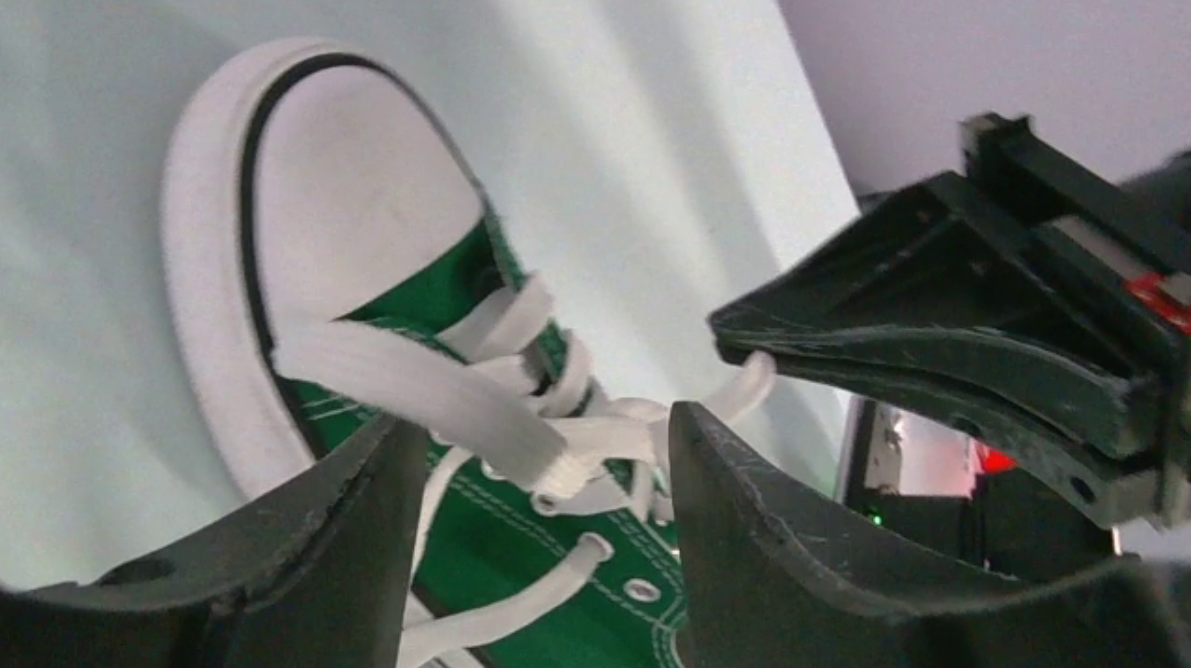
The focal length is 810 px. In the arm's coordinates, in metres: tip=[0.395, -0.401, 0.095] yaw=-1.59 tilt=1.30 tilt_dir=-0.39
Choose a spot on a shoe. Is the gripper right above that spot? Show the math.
Shoe: at (363, 308)
Going straight down, the gripper lands at: (474, 421)
Offset right in the image ≈ -0.008 m
Offset up in the image ≈ 0.026 m
Image right, in the arm's axes = (cos(yaw), sin(yaw)) = (cos(-1.59), sin(-1.59)) = (-0.019, -1.000)
Image up, in the arm's axes = (-sin(yaw), cos(yaw)) = (1.000, -0.019)
Move = offset right × image right + offset up × image up = -0.008 × (-0.019, -1.000) + 0.026 × (1.000, -0.019) = (0.026, 0.008) m
New position = tip + move = (0.395, -0.401) + (0.026, 0.008) = (0.421, -0.393) m
Length of the move = √(0.026² + 0.008²) = 0.027 m
Lined up (within 0.02 m)? 0.027 ≥ 0.02, so no
